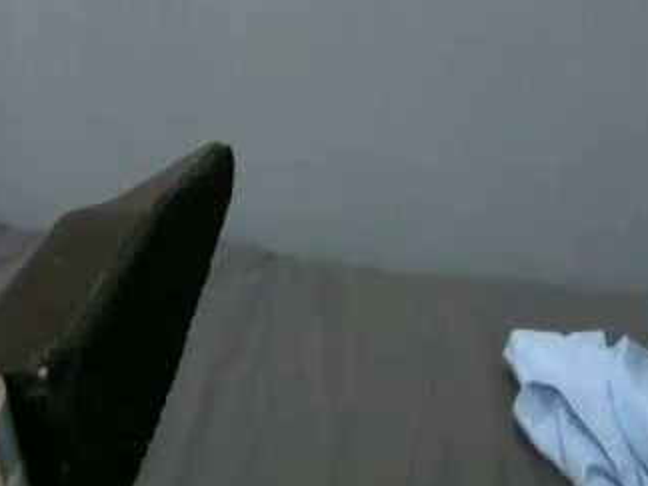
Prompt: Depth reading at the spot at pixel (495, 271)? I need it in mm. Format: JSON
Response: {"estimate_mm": 775}

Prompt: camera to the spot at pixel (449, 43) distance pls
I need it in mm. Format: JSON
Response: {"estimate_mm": 721}

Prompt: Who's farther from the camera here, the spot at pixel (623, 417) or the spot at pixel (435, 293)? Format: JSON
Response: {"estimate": "spot at pixel (435, 293)"}

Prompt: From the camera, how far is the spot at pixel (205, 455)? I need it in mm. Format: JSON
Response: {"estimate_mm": 554}

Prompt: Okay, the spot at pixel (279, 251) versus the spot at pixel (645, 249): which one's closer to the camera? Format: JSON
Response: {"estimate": "spot at pixel (645, 249)"}

